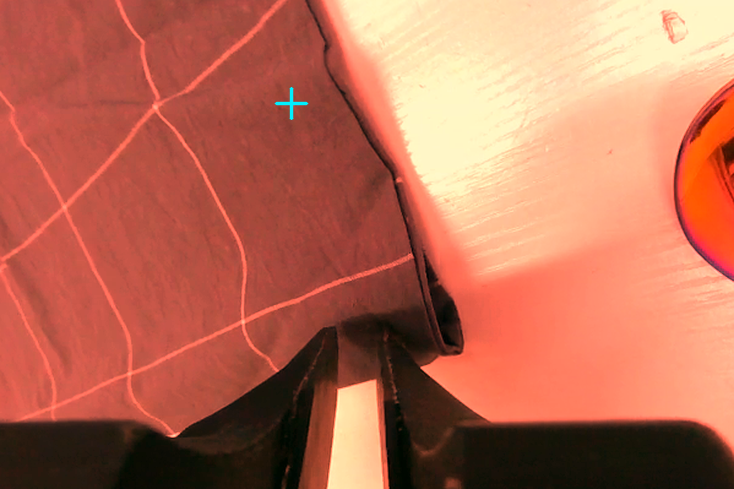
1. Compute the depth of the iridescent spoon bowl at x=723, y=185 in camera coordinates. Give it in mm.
Approx. 100 mm.
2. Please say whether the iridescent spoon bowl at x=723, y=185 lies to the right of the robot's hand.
Yes.
